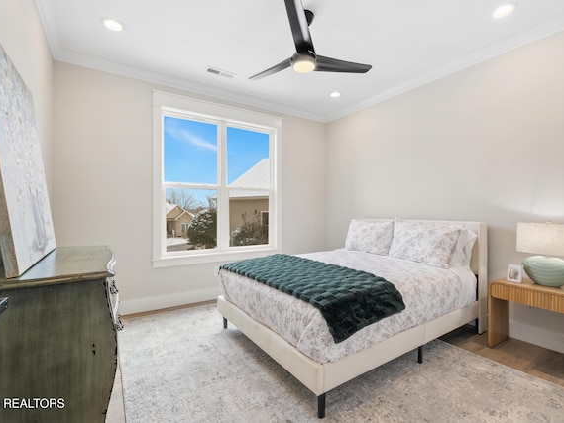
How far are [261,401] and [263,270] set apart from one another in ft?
3.21

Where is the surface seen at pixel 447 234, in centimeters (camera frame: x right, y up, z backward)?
(169, -23, -279)

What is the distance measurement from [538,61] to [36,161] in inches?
164

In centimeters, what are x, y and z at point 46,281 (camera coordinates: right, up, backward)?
(-94, -28, -116)

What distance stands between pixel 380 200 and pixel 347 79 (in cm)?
171

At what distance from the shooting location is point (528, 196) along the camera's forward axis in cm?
256

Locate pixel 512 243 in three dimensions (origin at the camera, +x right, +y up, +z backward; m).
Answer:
(2.26, -0.31, -2.66)

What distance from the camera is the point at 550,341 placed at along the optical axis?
7.93 feet

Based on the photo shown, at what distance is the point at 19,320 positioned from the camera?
1.14 metres

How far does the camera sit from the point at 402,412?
1.70 m

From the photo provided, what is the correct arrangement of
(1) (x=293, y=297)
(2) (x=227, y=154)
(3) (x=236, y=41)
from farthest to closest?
(2) (x=227, y=154)
(3) (x=236, y=41)
(1) (x=293, y=297)

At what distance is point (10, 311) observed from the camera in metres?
1.12

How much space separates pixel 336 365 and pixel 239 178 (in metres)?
3.07

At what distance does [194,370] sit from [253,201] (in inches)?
102

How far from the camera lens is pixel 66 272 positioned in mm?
1256

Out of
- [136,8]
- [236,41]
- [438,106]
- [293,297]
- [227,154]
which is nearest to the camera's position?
[293,297]

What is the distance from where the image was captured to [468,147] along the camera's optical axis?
9.94ft

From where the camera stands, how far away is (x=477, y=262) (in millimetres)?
2788

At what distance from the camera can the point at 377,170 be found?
13.4ft

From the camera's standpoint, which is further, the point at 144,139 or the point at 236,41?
the point at 144,139

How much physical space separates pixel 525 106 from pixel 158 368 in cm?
400

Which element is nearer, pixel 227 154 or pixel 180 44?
pixel 180 44

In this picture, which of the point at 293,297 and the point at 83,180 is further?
the point at 83,180
